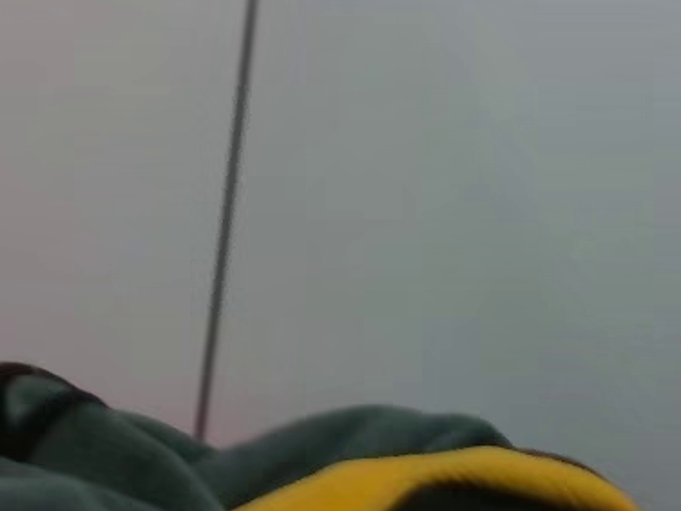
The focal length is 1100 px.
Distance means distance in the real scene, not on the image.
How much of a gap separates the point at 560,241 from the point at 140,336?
191 mm

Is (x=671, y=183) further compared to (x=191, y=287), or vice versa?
(x=671, y=183)

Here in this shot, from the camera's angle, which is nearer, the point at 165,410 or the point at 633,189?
the point at 165,410

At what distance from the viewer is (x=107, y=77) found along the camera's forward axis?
40.1cm

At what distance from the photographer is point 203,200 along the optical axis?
0.418 m

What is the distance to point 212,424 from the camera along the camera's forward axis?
42.2 cm

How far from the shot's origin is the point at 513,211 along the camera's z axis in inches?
18.72

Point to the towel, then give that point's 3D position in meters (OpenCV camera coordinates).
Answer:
(424,488), at (0.026, 0.074, 0.345)

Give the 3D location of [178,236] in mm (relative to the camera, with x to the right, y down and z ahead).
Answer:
(-60, -7, 414)

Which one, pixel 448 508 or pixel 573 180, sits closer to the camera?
pixel 448 508

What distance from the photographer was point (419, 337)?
458 mm

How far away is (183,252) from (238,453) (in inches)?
3.05

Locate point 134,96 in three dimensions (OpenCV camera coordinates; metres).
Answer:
(-0.073, -0.057, 0.405)

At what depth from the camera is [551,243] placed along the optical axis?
0.485m

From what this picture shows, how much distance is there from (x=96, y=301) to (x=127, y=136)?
2.37 inches

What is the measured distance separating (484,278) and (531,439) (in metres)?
0.077

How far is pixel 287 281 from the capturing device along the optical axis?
0.433 m

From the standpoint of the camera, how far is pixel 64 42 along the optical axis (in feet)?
1.295
